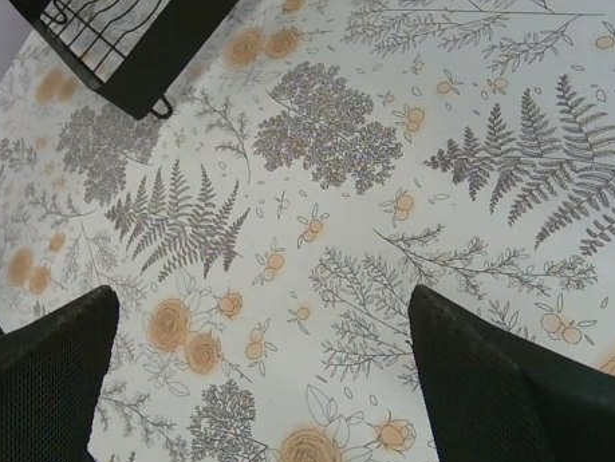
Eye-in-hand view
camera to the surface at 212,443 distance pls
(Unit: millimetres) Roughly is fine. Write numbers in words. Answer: Three hundred thirty-four millimetres.
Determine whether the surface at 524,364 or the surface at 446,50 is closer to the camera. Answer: The surface at 524,364.
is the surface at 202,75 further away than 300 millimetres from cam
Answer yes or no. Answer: Yes.
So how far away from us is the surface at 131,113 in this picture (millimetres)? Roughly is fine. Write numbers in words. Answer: Four hundred thirty-one millimetres.
